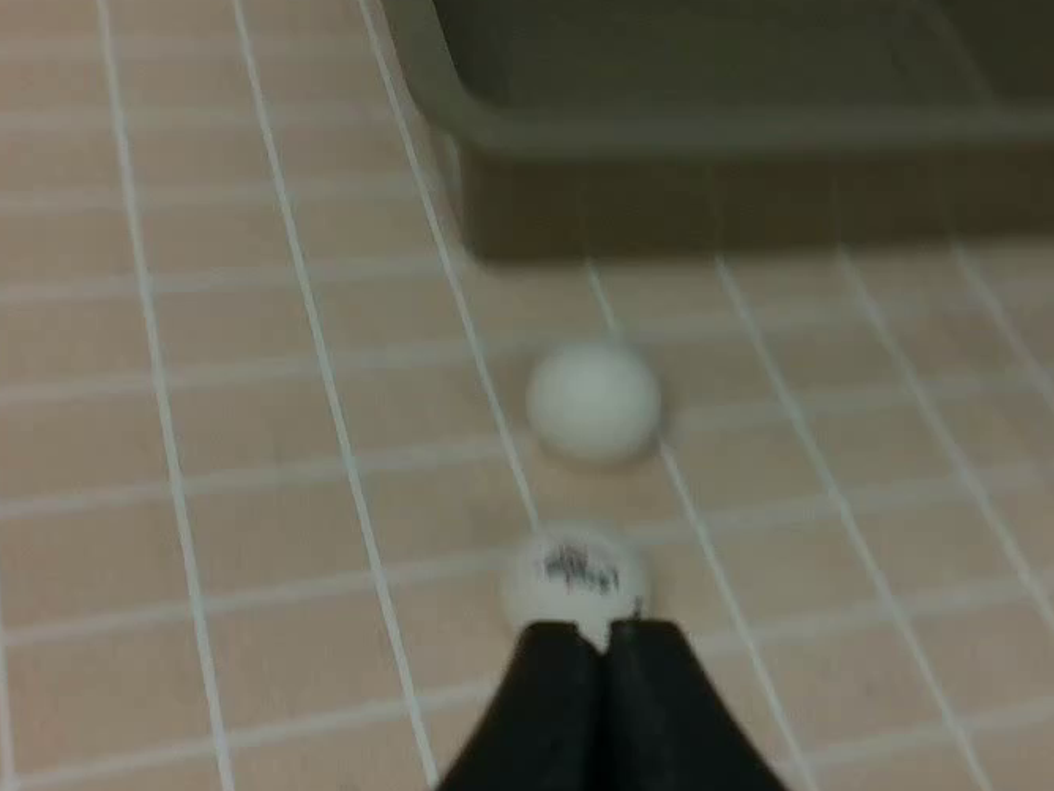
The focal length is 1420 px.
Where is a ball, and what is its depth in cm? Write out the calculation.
Pixel: (595, 392)
Edge pixels: (527, 403), (661, 403)
Size in pixels = 661 - 527 = 134 px
Actual size ≈ 4.1 cm
Depth = focal length * actual size / size in pixels = 1420 * 4.1 / 134 = 43.4 cm
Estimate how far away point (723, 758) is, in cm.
9.2
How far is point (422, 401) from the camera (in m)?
0.444
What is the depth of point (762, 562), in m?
0.432
